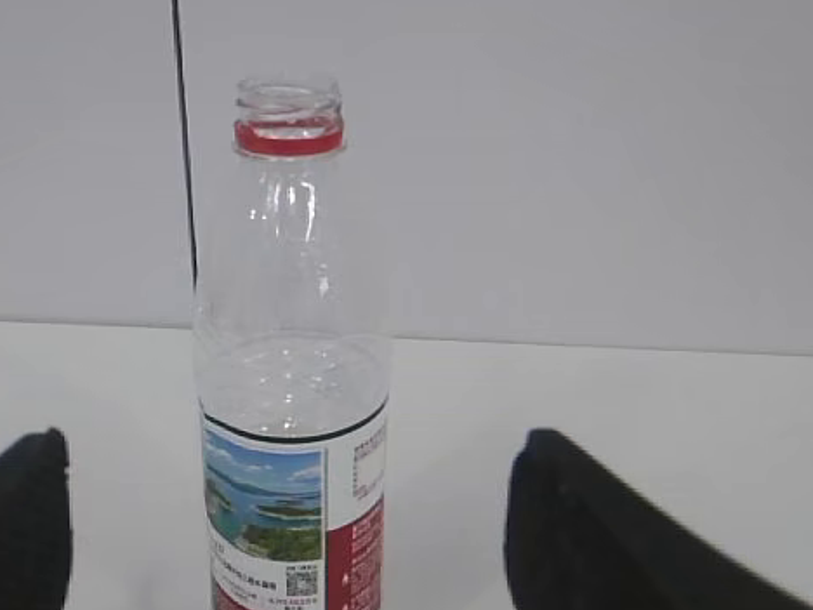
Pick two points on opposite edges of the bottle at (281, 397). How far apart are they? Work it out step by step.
Physical span ≈ 5.7 cm
Edge pixels: (200, 397), (386, 397)
Span in pixels = 386 − 200 = 186 px
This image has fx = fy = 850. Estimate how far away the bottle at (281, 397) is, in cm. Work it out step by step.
Depth = focal length × physical span ÷ span in pixels = 850 × 5.7 ÷ 186 = 26.0 cm
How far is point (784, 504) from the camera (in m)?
0.402
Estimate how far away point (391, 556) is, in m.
0.377
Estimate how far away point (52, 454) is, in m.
0.104
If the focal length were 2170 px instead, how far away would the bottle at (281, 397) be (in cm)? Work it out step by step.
Depth = focal length × physical span ÷ span in pixels = 2170 × 5.7 ÷ 186 = 66.5 cm
